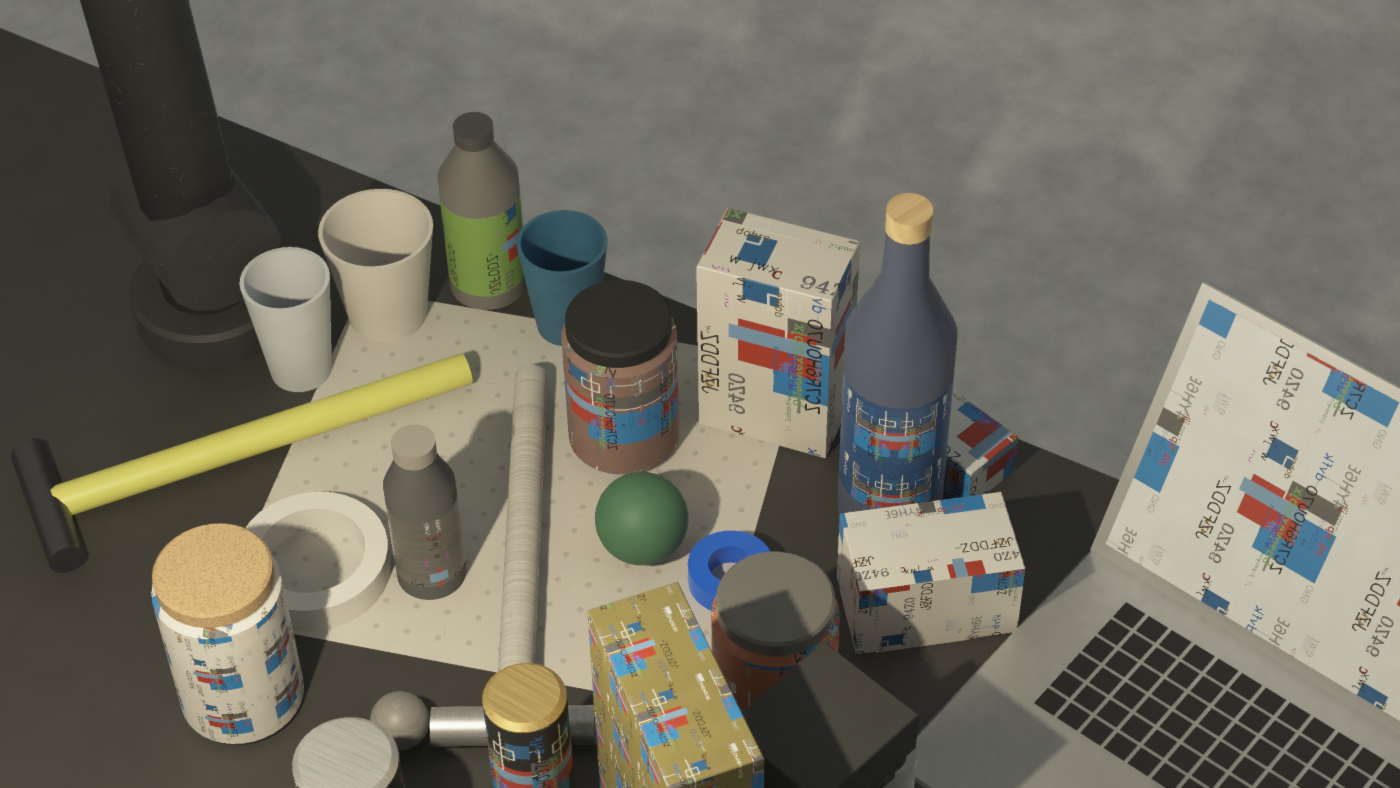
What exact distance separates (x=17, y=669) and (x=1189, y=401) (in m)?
0.832

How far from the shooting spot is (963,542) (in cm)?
178.8

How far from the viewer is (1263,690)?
1778 millimetres

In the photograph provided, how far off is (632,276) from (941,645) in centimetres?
153.8

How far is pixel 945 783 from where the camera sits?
173.2 centimetres

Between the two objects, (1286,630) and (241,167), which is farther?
(241,167)

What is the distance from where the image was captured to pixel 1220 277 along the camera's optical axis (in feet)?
10.799

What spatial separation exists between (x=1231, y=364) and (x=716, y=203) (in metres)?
1.673

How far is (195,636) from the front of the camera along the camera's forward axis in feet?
5.506

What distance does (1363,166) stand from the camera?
11.232 feet

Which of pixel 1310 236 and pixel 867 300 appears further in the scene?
pixel 1310 236

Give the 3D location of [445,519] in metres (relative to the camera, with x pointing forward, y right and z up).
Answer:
(1.797, -0.175, -0.086)

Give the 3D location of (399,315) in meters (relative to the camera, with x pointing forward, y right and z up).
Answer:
(1.996, -0.230, 0.060)

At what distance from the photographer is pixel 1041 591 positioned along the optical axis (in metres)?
1.853

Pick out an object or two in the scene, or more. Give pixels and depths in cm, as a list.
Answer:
- bottle [481, 216]: 196.6 cm
- cup [380, 242]: 202.8 cm

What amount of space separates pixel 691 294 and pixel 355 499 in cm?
143.2

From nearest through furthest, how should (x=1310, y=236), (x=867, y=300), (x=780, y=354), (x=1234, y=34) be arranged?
(x=867, y=300), (x=780, y=354), (x=1310, y=236), (x=1234, y=34)

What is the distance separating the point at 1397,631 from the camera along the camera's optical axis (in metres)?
1.738
